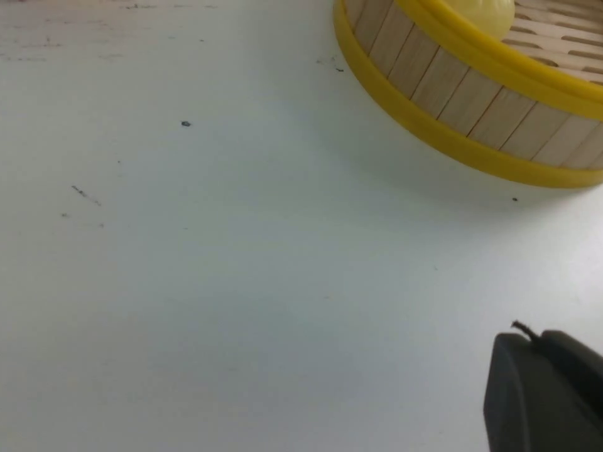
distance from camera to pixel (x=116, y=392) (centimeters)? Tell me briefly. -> The range from the camera to pixel (x=116, y=392) is 19.5 centimeters.
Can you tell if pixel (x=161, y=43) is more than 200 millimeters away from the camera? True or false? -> true
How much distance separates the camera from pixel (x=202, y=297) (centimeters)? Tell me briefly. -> From the viewpoint of this photo, pixel (x=202, y=297) is 22.5 centimeters away.
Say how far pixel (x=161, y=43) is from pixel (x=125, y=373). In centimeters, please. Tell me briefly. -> The Euclidean distance from pixel (x=161, y=43) to pixel (x=125, y=373) measures 18.1 centimeters.
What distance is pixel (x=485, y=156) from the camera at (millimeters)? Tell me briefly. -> From the lens, pixel (x=485, y=156) is about 311 millimeters away.
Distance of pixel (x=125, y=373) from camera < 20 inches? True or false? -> true
